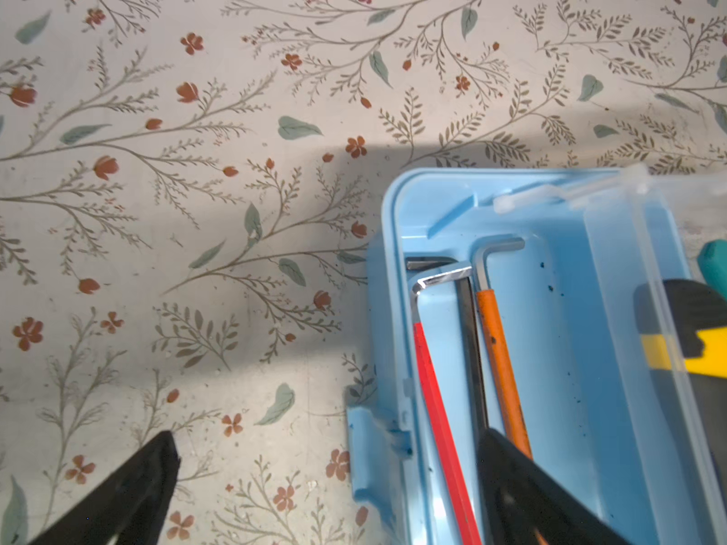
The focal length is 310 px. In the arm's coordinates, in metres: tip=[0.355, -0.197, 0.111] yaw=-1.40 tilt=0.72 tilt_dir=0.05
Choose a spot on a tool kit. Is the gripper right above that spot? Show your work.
Tool kit: pixel (563, 418)
Where the gripper would land: (307, 401)
Offset right in the picture: about 0.173 m
Offset up in the picture: about -0.014 m
Picture right, in the arm's axes = (cos(yaw), sin(yaw)) = (cos(-1.40), sin(-1.40)) = (0.170, -0.985)
Picture up, in the arm's axes = (-sin(yaw), cos(yaw)) = (0.985, 0.170)
Move = offset right * picture right + offset up * picture up = 0.173 * (0.170, -0.985) + (-0.014) * (0.985, 0.170) = (0.016, -0.173) m
Target = tip + move = (0.355, -0.197) + (0.016, -0.173) = (0.371, -0.370) m
Distance to move = sqrt(0.016^2 + (-0.173)^2) = 0.174 m
Lined up (within 0.02 m)? 0.174 >= 0.02, so no
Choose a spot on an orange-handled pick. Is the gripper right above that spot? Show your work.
Orange-handled pick: pixel (494, 332)
Where the gripper would land: (307, 401)
Offset right in the picture: about 0.125 m
Offset up in the picture: about 0.039 m
Picture right, in the arm's axes = (cos(yaw), sin(yaw)) = (cos(-1.40), sin(-1.40)) = (0.170, -0.985)
Picture up, in the arm's axes = (-sin(yaw), cos(yaw)) = (0.985, 0.170)
Move = offset right * picture right + offset up * picture up = 0.125 * (0.170, -0.985) + 0.039 * (0.985, 0.170) = (0.060, -0.116) m
Target = tip + move = (0.355, -0.197) + (0.060, -0.116) = (0.415, -0.313) m
Distance to move = sqrt(0.060^2 + (-0.116)^2) = 0.131 m
Lined up (within 0.02 m)? 0.131 >= 0.02, so no
